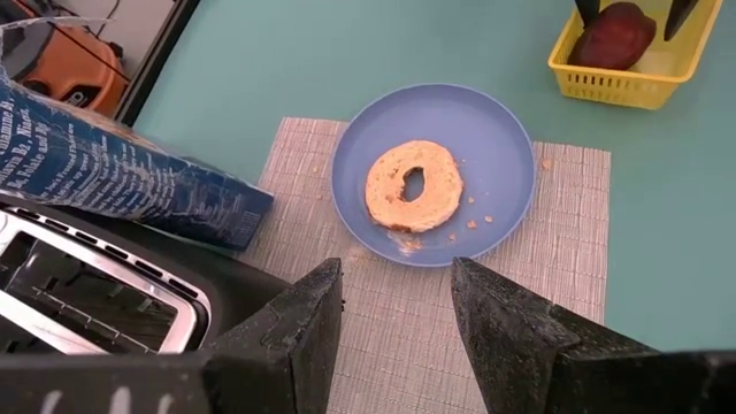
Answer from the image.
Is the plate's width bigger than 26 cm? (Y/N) N
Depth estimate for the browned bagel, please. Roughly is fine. 35 cm
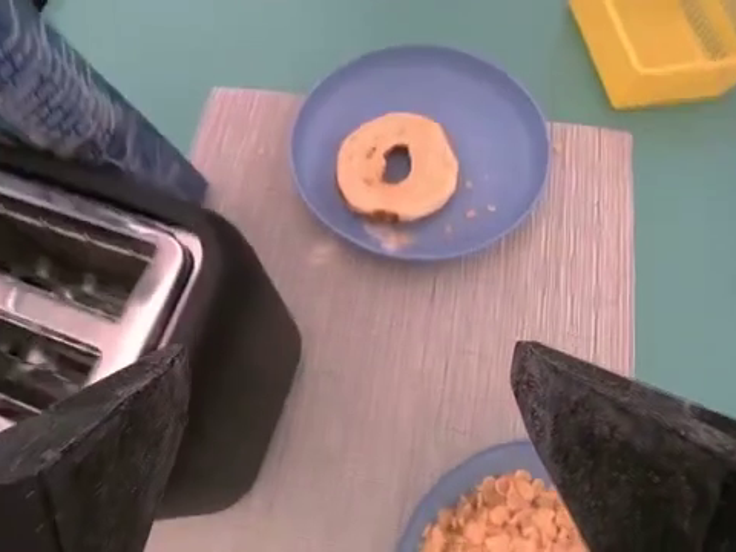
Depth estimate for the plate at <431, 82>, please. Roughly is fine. 42 cm
